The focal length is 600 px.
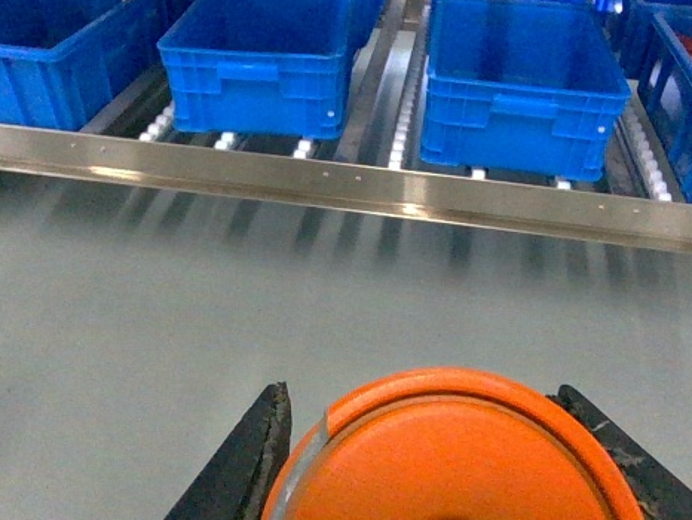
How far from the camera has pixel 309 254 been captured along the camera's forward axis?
139.8 centimetres

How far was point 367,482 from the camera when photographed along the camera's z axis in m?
0.070

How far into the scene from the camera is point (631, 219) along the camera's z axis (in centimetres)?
99.8

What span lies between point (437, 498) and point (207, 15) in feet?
4.414

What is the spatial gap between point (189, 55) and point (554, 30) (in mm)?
787

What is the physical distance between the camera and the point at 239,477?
74 mm

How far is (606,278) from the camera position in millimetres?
1348

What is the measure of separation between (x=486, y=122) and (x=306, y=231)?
0.586 metres

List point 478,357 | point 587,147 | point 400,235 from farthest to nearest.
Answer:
1. point 400,235
2. point 478,357
3. point 587,147

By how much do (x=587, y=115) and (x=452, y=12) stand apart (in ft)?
1.553

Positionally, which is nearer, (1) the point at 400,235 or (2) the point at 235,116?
(2) the point at 235,116

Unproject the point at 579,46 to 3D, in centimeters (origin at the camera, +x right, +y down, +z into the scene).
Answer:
(50.3, -46.0, 125.5)

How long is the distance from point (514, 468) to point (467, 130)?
996 mm

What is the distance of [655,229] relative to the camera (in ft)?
3.290

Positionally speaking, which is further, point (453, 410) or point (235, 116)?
point (235, 116)

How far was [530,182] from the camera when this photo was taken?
3.695 ft

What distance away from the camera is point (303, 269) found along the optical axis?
136.5 cm

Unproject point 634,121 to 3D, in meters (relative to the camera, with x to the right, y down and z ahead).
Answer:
(0.605, -0.292, 1.221)

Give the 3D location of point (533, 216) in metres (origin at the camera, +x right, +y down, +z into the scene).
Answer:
(0.326, -0.077, 1.026)

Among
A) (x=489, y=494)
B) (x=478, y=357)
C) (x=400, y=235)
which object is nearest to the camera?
(x=489, y=494)

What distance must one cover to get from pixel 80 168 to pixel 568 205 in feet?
2.914

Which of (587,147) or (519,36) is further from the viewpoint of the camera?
(519,36)

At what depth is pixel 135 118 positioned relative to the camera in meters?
1.191
